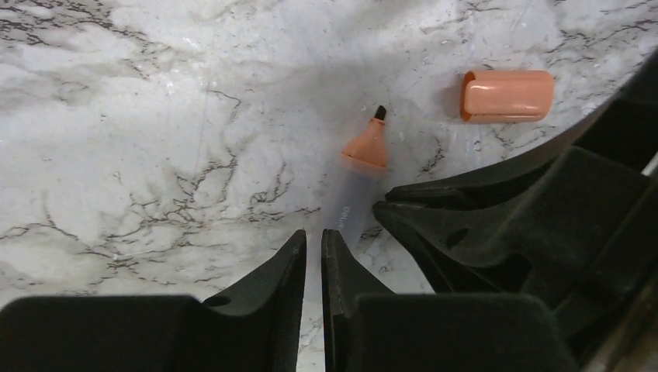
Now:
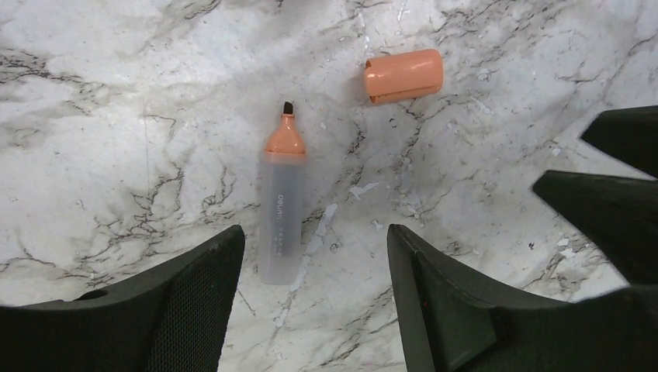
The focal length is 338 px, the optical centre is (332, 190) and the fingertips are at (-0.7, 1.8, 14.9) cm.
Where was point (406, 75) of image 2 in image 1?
[514, 97]
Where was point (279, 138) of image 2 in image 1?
[362, 144]
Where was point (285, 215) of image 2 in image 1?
[345, 228]
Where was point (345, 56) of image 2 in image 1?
[443, 63]
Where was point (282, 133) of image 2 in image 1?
[366, 139]
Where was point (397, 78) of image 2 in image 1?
[503, 99]
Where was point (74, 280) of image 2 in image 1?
[96, 258]
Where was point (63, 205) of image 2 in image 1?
[98, 175]
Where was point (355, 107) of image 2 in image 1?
[441, 121]
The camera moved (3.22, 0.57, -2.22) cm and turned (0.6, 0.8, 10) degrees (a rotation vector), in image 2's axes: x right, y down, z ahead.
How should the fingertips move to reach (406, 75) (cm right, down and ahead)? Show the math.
Match in image 1: (514, 97)
Lens distortion: small
Corrected for the turn = (514, 97) rotated by (-0.6, -0.8, -10) degrees = (489, 72)
Disparity in x = 489 − 406 = 83 px
Pixels from centre = 489 − 332 = 157 px
Depth = (focal length × move right − pixels from centre × move ahead) / disparity = (338 × 3.22 − 157 × (-2.22)) / 83 = (1088.36 − (-348.54)) / 83 = 1436.9 / 83 = 17.3 cm
Right of the camera = (x − centre x) × depth / focal length = (406 − 332) × 17.3 / 338 = 3.8 cm
Down from the camera = (y − centre y) × depth / focal length = (75 − 190) × 17.3 / 338 = -5.9 cm
From the fingertips = (right, down, depth) − fingertips = (3.8, -5.9, 17.3) − (-0.7, 1.8, 14.9) = (4.5, -7.7, 2.4) cm
If I closed now, would that point be between the fingertips? no
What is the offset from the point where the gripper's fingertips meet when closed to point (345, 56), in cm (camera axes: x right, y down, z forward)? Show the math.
Match in image 1: (443, 63)
Lens distortion: small
Corrected for the turn = (443, 63) rotated by (-0.6, -0.8, -10) degrees = (414, 51)
Disparity in x = 414 − 345 = 69 px
Pixels from centre = 414 − 332 = 82 px
Depth = (focal length × move right − pixels from centre × move ahead) / disparity = (338 × 3.22 − 82 × (-2.22)) / 69 = (1088.36 − (-182.04)) / 69 = 1270.4 / 69 = 18.4 cm
Right of the camera = (x − centre x) × depth / focal length = (345 − 332) × 18.4 / 338 = 0.7 cm
Down from the camera = (y − centre y) × depth / focal length = (56 − 190) × 18.4 / 338 = -7.3 cm
From the fingertips = (right, down, depth) − fingertips = (0.7, -7.3, 18.4) − (-0.7, 1.8, 14.9) = (1.4, -9.1, 3.5) cm
If I closed now, would that point be between the fingertips? no
